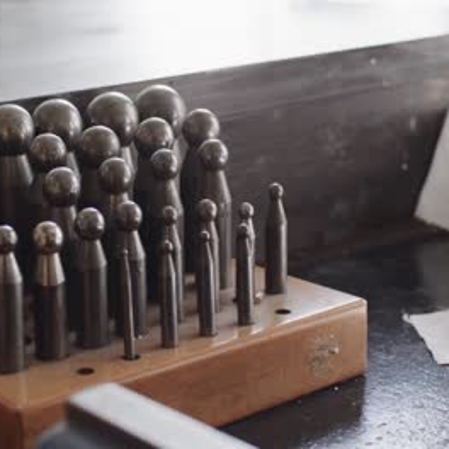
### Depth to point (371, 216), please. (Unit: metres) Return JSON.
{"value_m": 0.861}

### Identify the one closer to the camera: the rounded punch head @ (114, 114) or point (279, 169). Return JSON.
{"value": "rounded punch head @ (114, 114)"}

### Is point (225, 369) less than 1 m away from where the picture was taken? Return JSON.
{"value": true}

